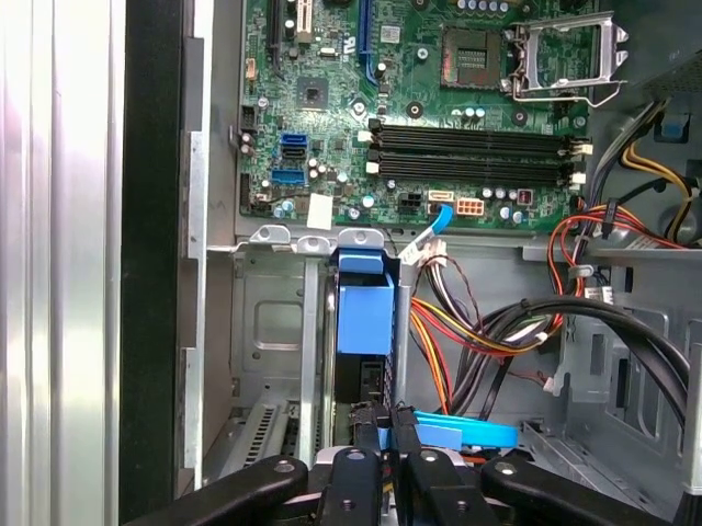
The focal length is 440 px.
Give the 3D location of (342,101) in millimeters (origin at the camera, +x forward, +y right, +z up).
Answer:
(299, -6, 115)

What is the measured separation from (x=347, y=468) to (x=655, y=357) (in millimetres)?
188

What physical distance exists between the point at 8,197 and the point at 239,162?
172 millimetres

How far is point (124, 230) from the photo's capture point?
14.5cm

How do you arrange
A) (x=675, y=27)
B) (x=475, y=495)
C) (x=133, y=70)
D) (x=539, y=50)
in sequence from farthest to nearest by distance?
(x=539, y=50) > (x=675, y=27) > (x=133, y=70) > (x=475, y=495)

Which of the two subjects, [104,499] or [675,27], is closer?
[675,27]

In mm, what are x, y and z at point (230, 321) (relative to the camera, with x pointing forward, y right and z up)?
(314, -87, -39)

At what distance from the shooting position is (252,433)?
0.26 m

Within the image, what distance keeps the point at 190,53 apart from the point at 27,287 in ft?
0.85

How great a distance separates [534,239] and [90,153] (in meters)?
0.33

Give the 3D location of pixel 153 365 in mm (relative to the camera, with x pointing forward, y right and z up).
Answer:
(148, -68, -33)

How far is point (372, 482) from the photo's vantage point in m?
0.10

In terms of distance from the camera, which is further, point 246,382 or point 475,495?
point 246,382

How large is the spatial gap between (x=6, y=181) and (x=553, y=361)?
0.42 meters

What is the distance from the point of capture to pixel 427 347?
25.3 centimetres

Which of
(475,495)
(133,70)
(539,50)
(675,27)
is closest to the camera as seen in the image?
(475,495)

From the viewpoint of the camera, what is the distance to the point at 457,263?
31.8 cm

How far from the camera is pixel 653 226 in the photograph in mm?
323

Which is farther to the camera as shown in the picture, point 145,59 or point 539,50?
point 539,50

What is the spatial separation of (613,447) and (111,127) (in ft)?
1.32

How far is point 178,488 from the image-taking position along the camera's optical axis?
0.505 ft

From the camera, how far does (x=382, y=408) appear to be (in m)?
0.17

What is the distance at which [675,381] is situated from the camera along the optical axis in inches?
8.01
